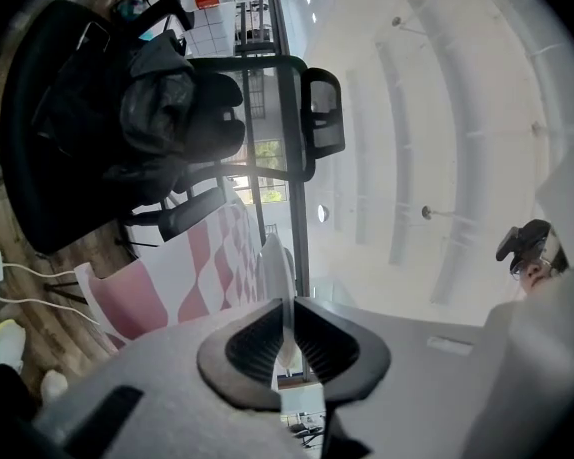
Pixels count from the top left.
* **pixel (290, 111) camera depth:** 49.9 centimetres
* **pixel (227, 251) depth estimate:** 35.4 centimetres
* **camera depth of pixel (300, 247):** 85.7 centimetres
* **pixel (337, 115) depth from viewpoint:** 53.7 centimetres
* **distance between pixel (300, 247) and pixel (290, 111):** 67.0 centimetres
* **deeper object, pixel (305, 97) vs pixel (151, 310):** pixel (305, 97)
